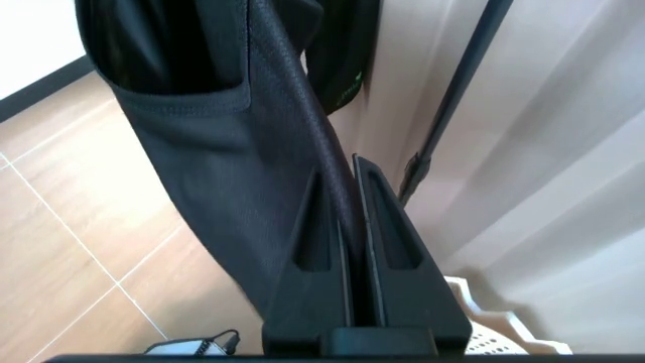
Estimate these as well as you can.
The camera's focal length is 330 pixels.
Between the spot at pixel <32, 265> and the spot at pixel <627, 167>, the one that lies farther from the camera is the spot at pixel <32, 265>.
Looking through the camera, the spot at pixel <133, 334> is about 110.7 centimetres away.
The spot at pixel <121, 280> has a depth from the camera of 119.1 centimetres.
